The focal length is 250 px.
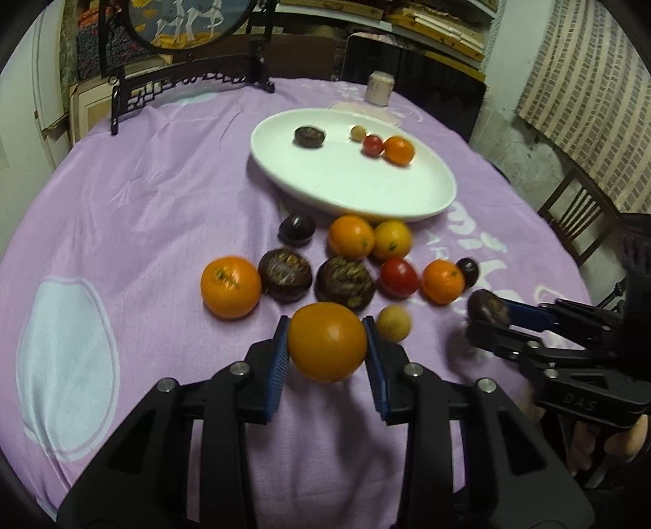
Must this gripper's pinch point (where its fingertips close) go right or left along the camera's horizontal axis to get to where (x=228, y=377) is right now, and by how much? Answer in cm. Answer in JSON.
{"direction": "left", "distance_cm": 3.0}

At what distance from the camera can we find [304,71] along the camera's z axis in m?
1.009

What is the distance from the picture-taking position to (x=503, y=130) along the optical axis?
1.185 metres

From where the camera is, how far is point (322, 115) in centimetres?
35.1

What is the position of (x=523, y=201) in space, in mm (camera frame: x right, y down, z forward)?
(389, -111, 367)

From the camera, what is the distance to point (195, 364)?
0.437 ft

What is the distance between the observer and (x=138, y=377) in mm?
115

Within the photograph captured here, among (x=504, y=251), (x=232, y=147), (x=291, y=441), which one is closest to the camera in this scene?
(x=291, y=441)

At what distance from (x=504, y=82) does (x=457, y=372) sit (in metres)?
1.861

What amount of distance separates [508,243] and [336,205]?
25.2 centimetres

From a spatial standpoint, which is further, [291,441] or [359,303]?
[359,303]

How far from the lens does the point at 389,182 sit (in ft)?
0.966

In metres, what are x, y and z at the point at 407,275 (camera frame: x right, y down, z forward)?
(0.063, 0.013, 0.183)

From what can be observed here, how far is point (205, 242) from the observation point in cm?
19.2

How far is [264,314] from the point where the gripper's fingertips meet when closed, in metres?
0.055

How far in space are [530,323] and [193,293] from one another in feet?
0.835

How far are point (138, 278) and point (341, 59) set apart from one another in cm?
133.2

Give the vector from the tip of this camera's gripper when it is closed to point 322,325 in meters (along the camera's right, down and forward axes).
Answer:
(-0.001, -0.008, -0.032)

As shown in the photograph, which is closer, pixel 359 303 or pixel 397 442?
pixel 397 442

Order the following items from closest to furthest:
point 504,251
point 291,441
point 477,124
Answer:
point 291,441 → point 504,251 → point 477,124

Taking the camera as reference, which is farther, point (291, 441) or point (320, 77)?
point (320, 77)

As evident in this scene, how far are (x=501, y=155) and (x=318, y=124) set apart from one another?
1.577 m

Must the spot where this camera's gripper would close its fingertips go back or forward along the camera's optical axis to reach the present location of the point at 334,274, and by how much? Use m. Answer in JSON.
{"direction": "forward", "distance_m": 0.043}

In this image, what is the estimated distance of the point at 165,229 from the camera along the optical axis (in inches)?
7.56

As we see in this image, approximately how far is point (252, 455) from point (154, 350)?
0.303 ft

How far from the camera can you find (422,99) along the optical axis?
1.217 m

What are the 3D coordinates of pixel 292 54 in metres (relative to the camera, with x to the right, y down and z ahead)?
(-0.160, -1.007, 0.923)
